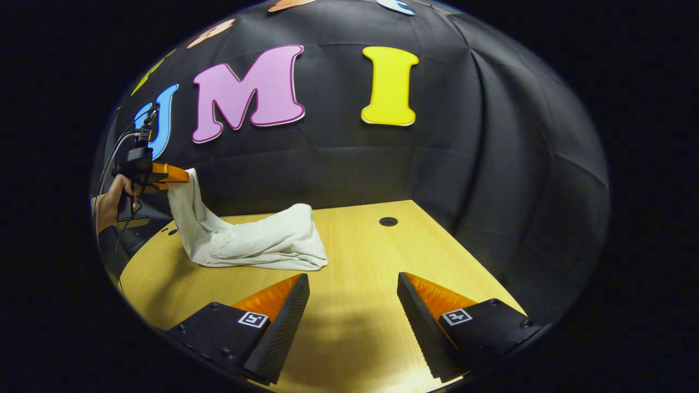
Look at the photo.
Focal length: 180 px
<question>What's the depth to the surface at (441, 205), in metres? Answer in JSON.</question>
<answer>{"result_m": 0.563}</answer>
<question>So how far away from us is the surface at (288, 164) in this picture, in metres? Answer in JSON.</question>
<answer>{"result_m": 0.450}</answer>
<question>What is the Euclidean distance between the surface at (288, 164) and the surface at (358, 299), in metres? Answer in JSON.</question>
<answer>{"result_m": 0.409}</answer>
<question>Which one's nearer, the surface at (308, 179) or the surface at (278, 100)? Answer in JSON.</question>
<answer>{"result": "surface at (278, 100)"}</answer>
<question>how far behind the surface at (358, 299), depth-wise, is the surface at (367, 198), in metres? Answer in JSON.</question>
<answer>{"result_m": 0.314}</answer>
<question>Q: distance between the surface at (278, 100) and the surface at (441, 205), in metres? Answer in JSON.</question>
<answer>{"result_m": 0.634}</answer>
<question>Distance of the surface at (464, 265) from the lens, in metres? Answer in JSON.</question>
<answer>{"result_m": 0.271}</answer>
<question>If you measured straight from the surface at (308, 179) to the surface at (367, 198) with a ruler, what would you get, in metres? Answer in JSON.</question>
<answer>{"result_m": 0.195}</answer>
